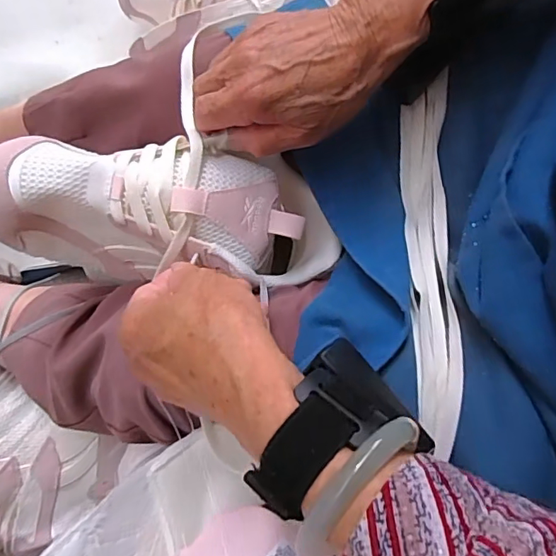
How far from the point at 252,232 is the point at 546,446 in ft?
0.670

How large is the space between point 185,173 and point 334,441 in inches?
7.37

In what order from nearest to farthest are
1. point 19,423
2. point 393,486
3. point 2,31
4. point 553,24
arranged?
point 393,486 → point 553,24 → point 19,423 → point 2,31

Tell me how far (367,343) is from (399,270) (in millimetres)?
54

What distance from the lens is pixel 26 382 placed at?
0.426 meters

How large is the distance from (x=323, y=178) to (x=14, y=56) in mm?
614

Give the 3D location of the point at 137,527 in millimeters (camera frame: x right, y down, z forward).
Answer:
(-75, 130, 282)

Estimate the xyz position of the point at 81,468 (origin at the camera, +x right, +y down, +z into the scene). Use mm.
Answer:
(-181, 171, 481)

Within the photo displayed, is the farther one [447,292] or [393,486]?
[447,292]

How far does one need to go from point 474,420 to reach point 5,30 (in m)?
0.821

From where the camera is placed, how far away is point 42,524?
0.495 meters

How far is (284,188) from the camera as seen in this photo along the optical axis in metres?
0.384

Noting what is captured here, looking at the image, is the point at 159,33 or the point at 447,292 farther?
the point at 159,33

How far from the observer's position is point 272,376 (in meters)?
0.212

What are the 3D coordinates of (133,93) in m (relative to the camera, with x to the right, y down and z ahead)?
(-0.114, -0.146, 0.378)

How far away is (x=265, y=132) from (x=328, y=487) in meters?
0.196

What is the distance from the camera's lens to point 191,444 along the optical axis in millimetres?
301

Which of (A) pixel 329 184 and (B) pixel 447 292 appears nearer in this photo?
(B) pixel 447 292

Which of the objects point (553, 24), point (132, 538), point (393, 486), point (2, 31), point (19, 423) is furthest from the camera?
point (2, 31)

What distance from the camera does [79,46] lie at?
28.34 inches

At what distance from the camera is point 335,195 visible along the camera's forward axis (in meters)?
0.356

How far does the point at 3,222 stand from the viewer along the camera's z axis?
11.92 inches

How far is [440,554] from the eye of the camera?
0.172 metres
